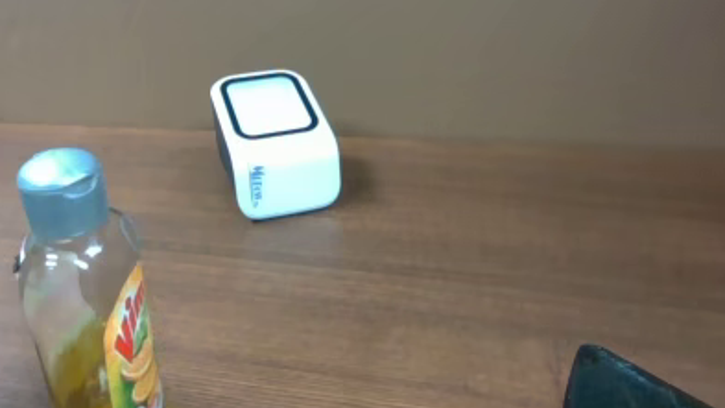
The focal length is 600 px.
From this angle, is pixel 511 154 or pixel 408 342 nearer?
pixel 408 342

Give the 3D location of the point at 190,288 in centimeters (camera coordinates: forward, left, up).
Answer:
(41.1, 12.0, -5.9)

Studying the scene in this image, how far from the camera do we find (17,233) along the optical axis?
46.3 cm

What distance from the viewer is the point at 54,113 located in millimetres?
653

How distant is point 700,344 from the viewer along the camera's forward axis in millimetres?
386

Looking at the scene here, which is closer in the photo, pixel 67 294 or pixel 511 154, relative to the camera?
pixel 67 294

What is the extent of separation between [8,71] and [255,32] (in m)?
0.30

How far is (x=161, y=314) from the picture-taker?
1.269ft

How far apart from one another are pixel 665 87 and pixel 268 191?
1.249 feet

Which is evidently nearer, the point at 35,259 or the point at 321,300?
the point at 35,259

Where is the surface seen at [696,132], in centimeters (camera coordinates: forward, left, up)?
(60.4, -31.0, 7.0)

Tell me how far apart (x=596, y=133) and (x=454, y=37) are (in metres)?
0.17

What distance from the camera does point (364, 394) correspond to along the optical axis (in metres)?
0.34

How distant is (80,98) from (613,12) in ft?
1.81

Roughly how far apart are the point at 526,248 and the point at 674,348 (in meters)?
0.12

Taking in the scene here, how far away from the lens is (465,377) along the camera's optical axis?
0.35 metres

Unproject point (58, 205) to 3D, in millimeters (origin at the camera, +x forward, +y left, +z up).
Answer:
(203, 110, -1)

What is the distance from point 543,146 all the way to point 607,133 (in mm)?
60

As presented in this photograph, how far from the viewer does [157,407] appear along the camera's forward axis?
0.27 metres

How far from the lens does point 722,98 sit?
0.59 metres

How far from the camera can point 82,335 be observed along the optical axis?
0.22 meters

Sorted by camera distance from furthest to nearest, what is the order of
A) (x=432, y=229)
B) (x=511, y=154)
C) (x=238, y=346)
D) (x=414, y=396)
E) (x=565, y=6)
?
1. (x=511, y=154)
2. (x=565, y=6)
3. (x=432, y=229)
4. (x=238, y=346)
5. (x=414, y=396)

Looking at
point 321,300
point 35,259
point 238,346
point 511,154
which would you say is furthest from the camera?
point 511,154
